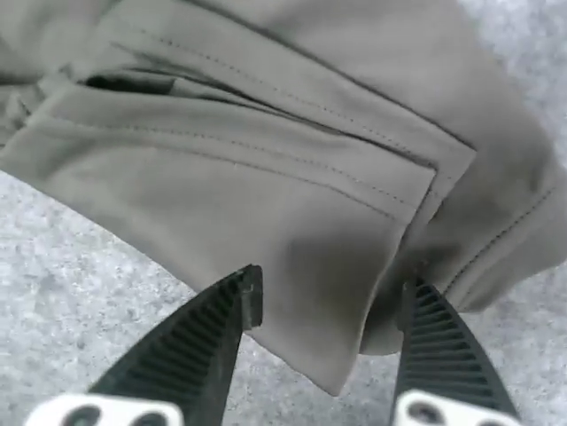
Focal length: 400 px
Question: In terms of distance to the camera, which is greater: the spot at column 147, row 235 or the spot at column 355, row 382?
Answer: The spot at column 355, row 382.

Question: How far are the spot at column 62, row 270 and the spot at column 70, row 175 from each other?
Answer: 4.3 centimeters.

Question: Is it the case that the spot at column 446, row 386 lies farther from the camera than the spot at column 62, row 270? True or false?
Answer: False.

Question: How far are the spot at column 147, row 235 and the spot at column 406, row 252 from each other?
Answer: 9.5 centimeters.

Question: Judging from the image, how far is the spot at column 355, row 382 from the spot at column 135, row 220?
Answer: 12.3 centimeters.

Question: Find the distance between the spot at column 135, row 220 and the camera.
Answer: 14.2 centimeters.

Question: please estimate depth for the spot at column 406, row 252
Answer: 14.9 centimeters.

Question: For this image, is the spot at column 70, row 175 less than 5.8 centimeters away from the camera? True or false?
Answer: False.

